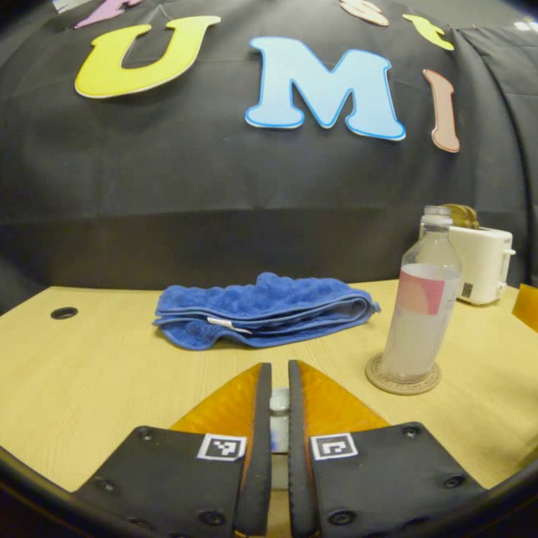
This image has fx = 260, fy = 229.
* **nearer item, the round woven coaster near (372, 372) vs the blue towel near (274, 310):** The round woven coaster.
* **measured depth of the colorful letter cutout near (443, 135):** 54.9 cm.
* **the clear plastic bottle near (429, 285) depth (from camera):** 19.5 cm.
